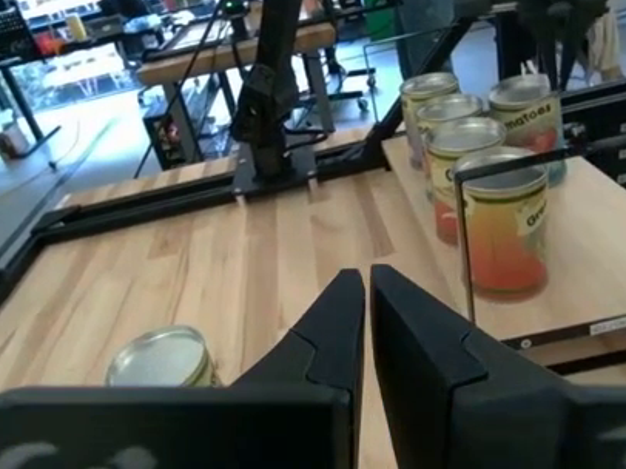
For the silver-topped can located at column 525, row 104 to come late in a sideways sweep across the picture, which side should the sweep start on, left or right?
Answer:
left
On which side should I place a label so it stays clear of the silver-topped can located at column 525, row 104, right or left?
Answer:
left
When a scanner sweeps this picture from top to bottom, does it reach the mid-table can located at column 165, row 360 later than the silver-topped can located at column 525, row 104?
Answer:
yes
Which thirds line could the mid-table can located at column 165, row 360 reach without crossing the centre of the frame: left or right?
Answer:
left
